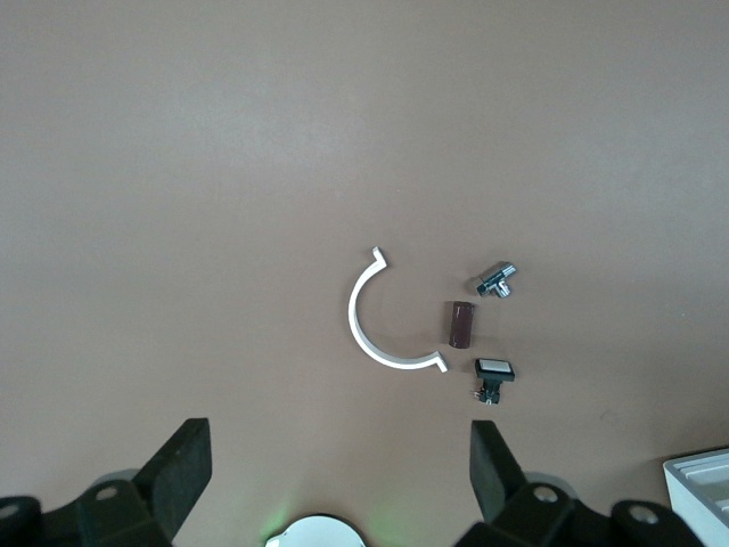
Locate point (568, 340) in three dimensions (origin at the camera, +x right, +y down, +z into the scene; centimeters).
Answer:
(28.4, 8.7, 62.2)

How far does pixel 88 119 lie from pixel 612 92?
708 millimetres

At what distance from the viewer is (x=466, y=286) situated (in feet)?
2.033

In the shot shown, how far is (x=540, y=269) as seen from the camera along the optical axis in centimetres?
60.6

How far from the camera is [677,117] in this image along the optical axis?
555 mm

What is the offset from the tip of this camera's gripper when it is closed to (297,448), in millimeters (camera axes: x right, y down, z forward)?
(-100, 205, 528)

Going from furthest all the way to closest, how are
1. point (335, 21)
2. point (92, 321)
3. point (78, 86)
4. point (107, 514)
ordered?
1. point (92, 321)
2. point (78, 86)
3. point (335, 21)
4. point (107, 514)

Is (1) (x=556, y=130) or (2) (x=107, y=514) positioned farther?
(1) (x=556, y=130)

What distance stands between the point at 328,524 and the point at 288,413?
0.192m

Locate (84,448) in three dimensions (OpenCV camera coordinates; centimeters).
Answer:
(-47.0, 28.2, 72.5)

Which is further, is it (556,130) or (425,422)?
(425,422)

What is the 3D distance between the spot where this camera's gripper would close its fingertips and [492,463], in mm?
63

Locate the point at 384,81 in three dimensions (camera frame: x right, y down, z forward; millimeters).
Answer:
(21, -258, 576)

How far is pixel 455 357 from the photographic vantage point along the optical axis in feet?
2.104

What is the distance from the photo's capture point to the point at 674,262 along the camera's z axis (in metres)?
0.589

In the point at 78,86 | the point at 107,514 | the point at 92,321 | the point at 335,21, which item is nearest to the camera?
the point at 107,514

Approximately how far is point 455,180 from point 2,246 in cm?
68.2

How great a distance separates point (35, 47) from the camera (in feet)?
1.982

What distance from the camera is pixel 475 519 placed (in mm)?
691

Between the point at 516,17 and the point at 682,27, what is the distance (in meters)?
0.199

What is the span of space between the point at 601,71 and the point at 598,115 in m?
0.053

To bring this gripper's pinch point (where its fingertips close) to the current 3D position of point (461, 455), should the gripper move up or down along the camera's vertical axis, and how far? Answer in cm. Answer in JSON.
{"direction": "down", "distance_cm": 20.7}

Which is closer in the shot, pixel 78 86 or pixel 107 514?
pixel 107 514

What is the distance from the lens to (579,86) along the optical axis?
0.557 m

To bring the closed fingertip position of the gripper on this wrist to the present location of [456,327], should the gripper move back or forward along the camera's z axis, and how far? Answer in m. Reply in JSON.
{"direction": "forward", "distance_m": 0.445}

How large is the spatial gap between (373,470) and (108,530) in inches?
25.48

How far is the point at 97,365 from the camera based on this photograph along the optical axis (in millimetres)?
693
